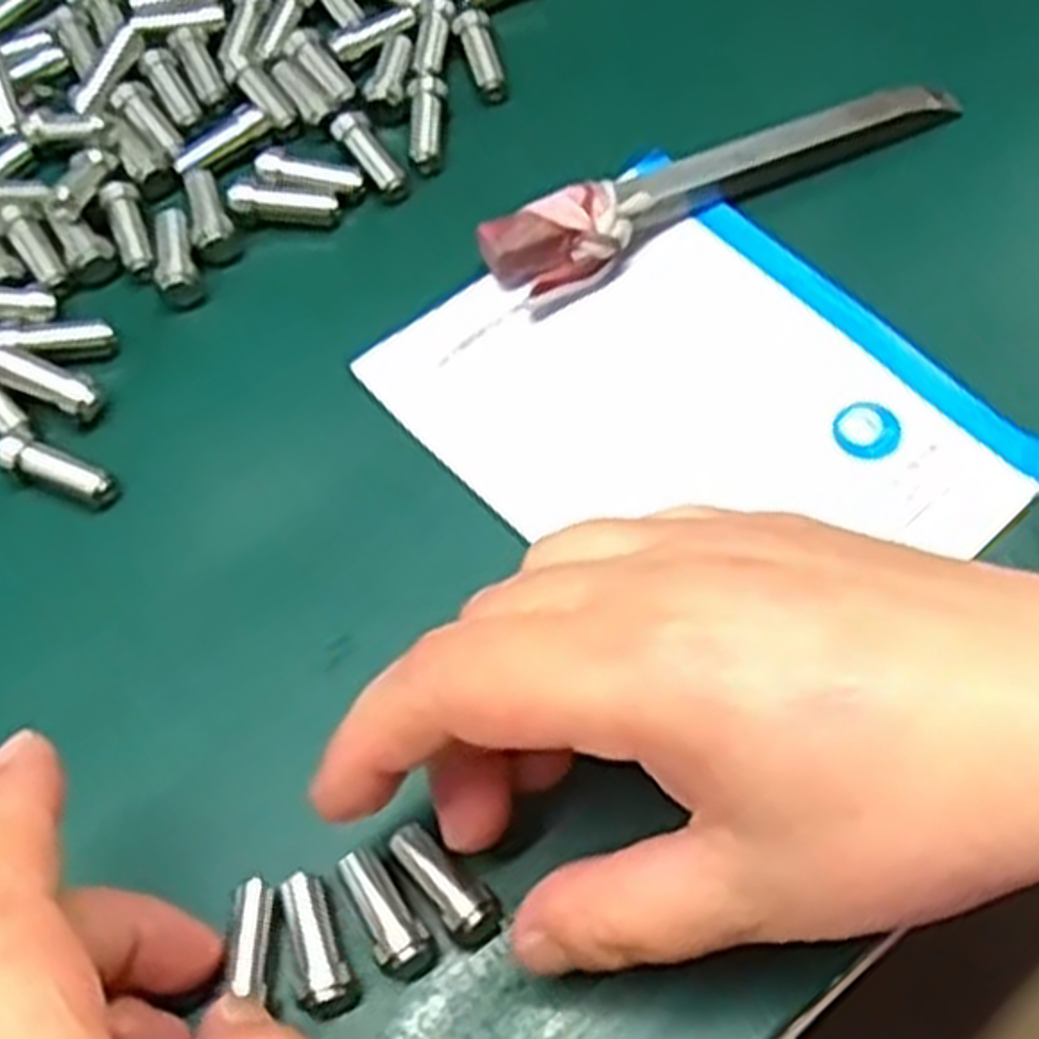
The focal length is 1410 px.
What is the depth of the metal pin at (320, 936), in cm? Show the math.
Edge pixels: (290, 875), (337, 1015)
Actual size across the view ≈ 2.9 cm
Size in pixels = sqrt((337 - 290)^2 + (1015 - 875)^2) = 148 px
Distance from the camera = focal length * actual size / size in pixels = 1410 * 2.9 / 148 = 27.6 cm
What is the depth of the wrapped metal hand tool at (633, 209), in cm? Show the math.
Edge pixels: (495, 279), (926, 86)
Actual size across the view ≈ 12.7 cm
Size in pixels = sqrt((926 - 495)^2 + (279 - 86)^2) = 472 px
Distance from the camera = focal length * actual size / size in pixels = 1410 * 12.7 / 472 = 37.9 cm
